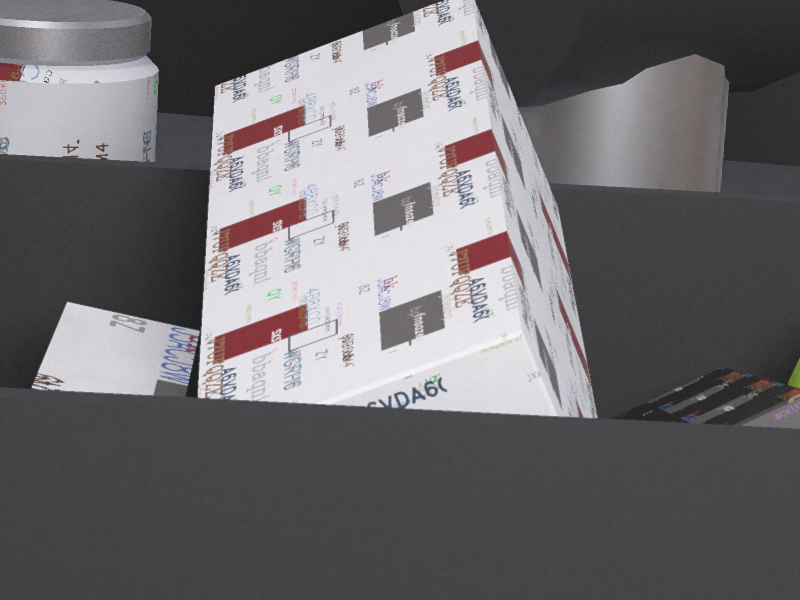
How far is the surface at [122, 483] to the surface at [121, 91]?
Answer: ~46 cm
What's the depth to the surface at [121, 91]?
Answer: ~106 cm
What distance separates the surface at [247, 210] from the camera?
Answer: ~73 cm
